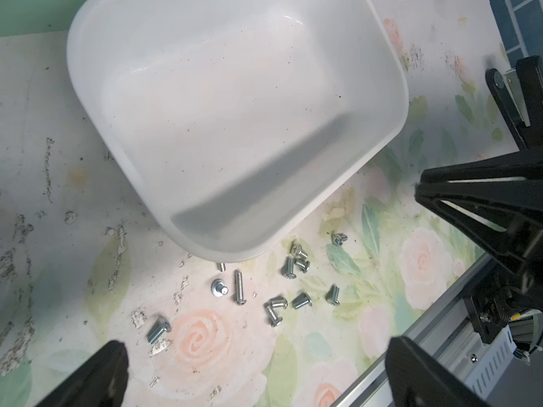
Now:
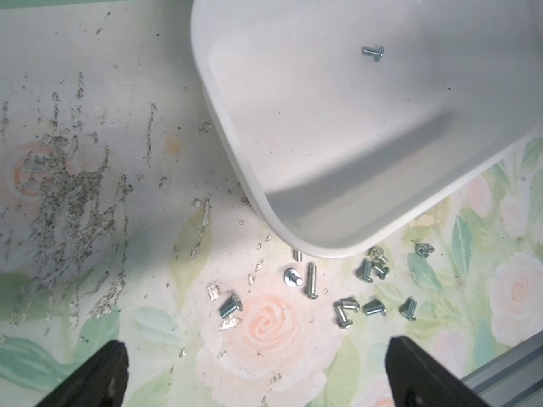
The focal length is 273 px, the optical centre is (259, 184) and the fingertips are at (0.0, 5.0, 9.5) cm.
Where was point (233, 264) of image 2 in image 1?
[156, 287]
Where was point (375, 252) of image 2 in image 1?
[295, 249]
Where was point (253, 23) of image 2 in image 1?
[147, 52]
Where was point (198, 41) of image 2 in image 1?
[76, 73]
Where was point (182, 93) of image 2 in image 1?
[81, 124]
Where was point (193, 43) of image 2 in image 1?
[71, 75]
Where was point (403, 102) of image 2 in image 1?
[302, 111]
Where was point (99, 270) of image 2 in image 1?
[0, 322]
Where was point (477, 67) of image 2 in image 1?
[355, 76]
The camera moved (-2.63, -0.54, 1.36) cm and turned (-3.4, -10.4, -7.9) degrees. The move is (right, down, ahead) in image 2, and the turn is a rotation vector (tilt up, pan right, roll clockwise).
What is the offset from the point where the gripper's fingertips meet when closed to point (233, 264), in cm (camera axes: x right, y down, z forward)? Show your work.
In image 1: (156, 287)
Lens distortion: small
Corrected for the turn = (156, 287) rotated by (3.4, 10.4, 7.9) degrees = (200, 253)
Disparity in x = 200 - 233 = -33 px
Pixels from centre = 200 - 259 = -59 px
Depth = (focal length * move right - pixels from centre * move ahead) / disparity = (273 * (-2.63) - (-59) * 1.36) / (-33) = (-717.99 - (-80.24)) / (-33) = -637.75 / (-33) = 19.3 cm
Right of the camera: about -1.8 cm
Down from the camera: about 5.3 cm
Offset = (right, down, depth) - fingertips = (-1.8, 5.3, 19.3) - (0.0, 5.0, 9.5) = (-1.8, 0.3, 9.8) cm
Between the fingers? no
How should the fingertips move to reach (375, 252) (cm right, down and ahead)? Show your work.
In image 1: (295, 249)
Lens distortion: small
Corrected for the turn = (295, 249) rotated by (3.4, 10.4, 7.9) degrees = (338, 242)
Disparity in x = 338 - 375 = -37 px
Pixels from centre = 338 - 259 = 79 px
Depth = (focal length * move right - pixels from centre * move ahead) / disparity = (273 * (-2.63) - 79 * 1.36) / (-37) = (-717.99 - 107.44) / (-37) = -825.43 / (-37) = 22.3 cm
Right of the camera: about 9.5 cm
Down from the camera: about 5.2 cm
Offset = (right, down, depth) - fingertips = (9.5, 5.2, 22.3) - (0.0, 5.0, 9.5) = (9.5, 0.2, 12.8) cm
Between the fingers? no
